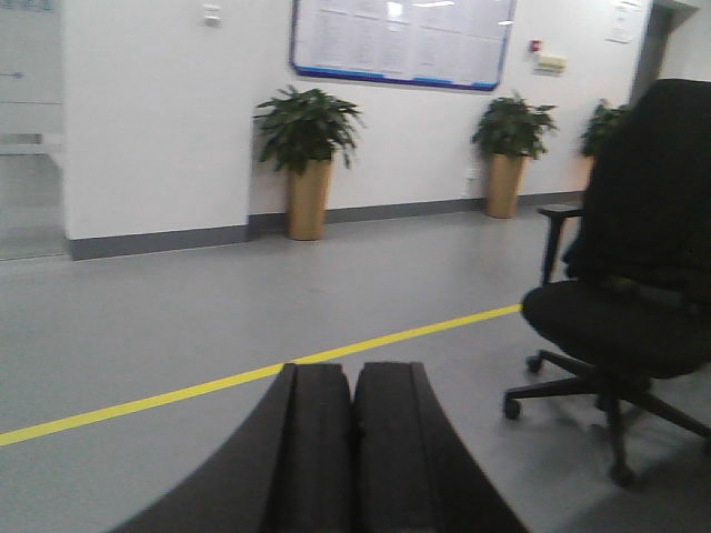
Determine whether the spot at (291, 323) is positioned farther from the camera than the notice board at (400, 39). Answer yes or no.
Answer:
no
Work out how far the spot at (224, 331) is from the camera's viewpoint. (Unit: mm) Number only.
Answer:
2213
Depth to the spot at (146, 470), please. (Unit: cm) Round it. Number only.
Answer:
142
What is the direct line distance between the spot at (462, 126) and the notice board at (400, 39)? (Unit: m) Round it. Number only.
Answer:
0.89
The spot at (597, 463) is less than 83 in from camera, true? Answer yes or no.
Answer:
yes
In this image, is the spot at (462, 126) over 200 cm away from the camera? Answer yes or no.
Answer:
yes
